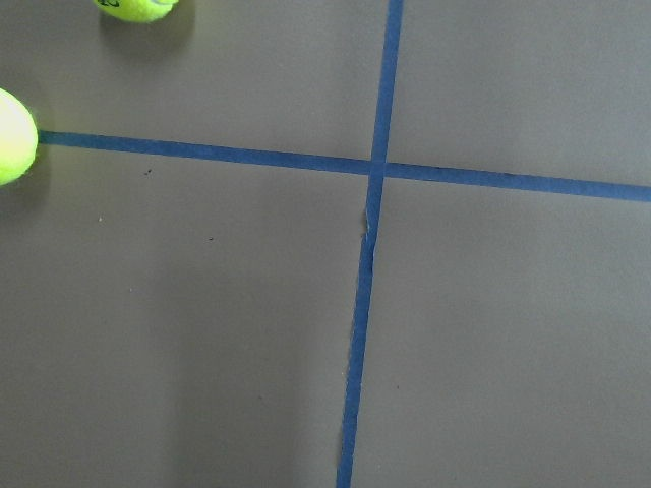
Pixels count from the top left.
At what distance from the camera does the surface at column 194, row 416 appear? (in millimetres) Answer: roughly 327 mm
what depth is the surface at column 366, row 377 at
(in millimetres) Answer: roughly 320 mm
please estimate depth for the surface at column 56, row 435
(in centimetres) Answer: roughly 33.3 cm
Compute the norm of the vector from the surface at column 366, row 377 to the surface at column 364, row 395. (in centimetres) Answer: roughly 1.3 cm
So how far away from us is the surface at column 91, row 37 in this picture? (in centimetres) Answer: roughly 33.1 cm
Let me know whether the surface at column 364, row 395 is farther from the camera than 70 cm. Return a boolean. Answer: false
